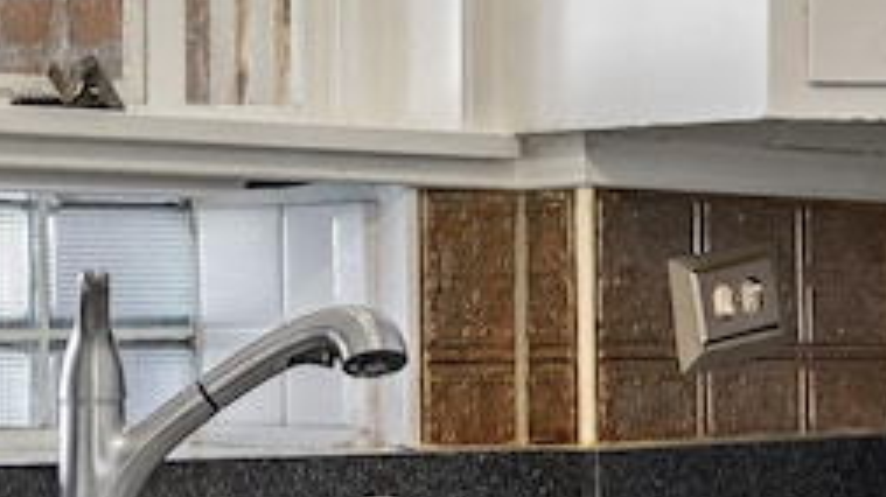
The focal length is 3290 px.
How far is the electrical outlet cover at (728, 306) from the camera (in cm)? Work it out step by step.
Edge pixels: (670, 312), (785, 312)
Physical size ≈ 12.2 cm
Size in pixels = 785 - 670 = 115 px
Depth = focal length · physical size / size in pixels = 3290 · 12.2 / 115 = 349.0 cm
